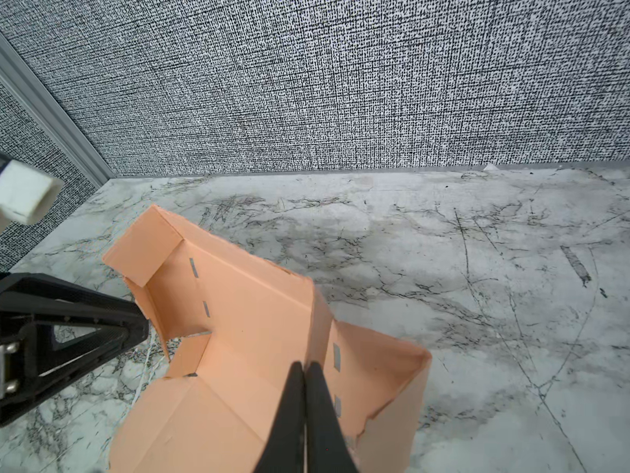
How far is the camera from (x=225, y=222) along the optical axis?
43.1 cm

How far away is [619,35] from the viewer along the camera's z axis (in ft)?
0.895

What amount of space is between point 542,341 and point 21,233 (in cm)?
83.7

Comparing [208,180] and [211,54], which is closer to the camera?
[211,54]

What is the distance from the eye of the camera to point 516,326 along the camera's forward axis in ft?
0.808

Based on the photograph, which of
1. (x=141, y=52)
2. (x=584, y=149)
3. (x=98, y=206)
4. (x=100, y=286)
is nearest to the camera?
(x=584, y=149)

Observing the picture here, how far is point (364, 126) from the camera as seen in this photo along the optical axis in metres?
0.413

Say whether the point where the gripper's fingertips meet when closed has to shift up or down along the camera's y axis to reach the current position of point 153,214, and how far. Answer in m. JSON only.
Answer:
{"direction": "up", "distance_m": 0.063}

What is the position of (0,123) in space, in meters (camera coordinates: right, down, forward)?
(-0.596, -0.199, 0.481)

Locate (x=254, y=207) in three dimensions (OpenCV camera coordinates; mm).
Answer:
(-102, -46, 439)

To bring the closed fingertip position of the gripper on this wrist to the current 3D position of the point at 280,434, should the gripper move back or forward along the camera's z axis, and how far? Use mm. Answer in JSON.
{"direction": "back", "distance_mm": 32}

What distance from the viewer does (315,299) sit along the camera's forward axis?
0.101 m

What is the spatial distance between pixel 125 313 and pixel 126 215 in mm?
396

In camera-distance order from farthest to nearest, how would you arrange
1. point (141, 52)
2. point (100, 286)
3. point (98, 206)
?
1. point (98, 206)
2. point (141, 52)
3. point (100, 286)

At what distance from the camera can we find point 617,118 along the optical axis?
319mm

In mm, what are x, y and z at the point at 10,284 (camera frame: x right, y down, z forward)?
(-182, 27, 154)

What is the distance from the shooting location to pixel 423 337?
25.7 cm

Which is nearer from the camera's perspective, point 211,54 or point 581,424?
point 581,424

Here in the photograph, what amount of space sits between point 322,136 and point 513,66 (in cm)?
26.0

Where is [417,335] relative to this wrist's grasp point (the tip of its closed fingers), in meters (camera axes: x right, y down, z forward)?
(0.099, 0.040, 0.163)

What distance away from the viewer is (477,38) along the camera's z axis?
30.7cm

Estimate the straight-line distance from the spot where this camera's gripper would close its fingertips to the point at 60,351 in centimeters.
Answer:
16.3

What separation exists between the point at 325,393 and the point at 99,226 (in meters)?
0.595

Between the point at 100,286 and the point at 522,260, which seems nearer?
the point at 522,260

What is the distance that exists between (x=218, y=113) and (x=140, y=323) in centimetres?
38.3

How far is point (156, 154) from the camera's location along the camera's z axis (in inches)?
22.60

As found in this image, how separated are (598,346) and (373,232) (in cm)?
22.2
